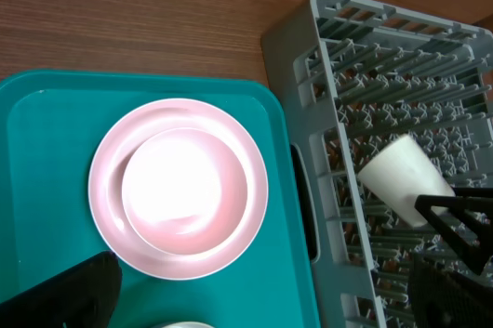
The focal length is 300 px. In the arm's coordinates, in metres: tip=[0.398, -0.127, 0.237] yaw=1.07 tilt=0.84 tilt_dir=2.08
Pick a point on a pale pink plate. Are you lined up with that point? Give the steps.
Pale pink plate: at (195, 165)
Where the gripper would land if lowered vertically: (140, 241)
Error right in the image ≈ 0.051 m
Error up in the image ≈ 0.082 m
Image right, in the arm's axes = (cos(yaw), sin(yaw)) = (cos(1.07), sin(1.07)) = (0.480, 0.877)
Image up, in the arm's axes = (-sin(yaw), cos(yaw)) = (-0.877, 0.480)
Move = error right × image right + error up × image up = 0.051 × (0.480, 0.877) + 0.082 × (-0.877, 0.480) = (-0.047, 0.084) m
Goal = tip + move = (0.398, -0.127) + (-0.047, 0.084) = (0.351, -0.043) m
Distance to move = √((-0.047)² + 0.084²) = 0.096 m
Lined up (within 0.02 m)? 0.096 ≥ 0.02, so no
